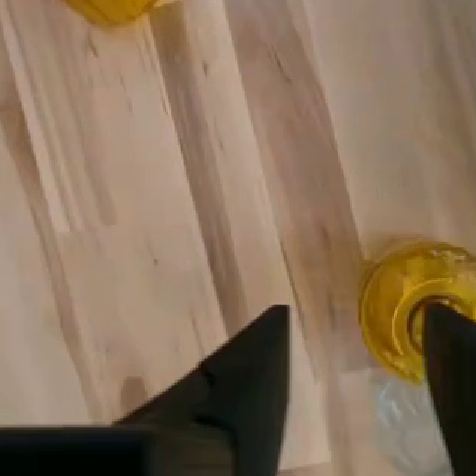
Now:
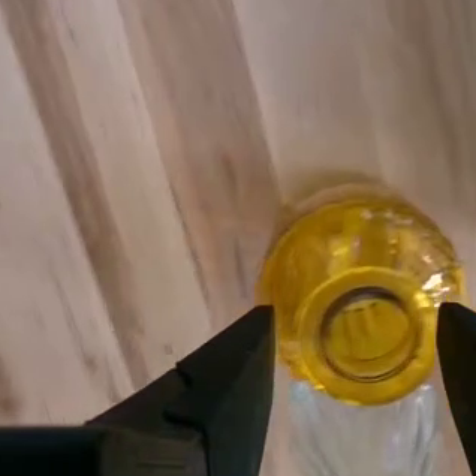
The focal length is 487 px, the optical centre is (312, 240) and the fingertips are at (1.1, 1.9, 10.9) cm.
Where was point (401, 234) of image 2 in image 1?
[457, 265]
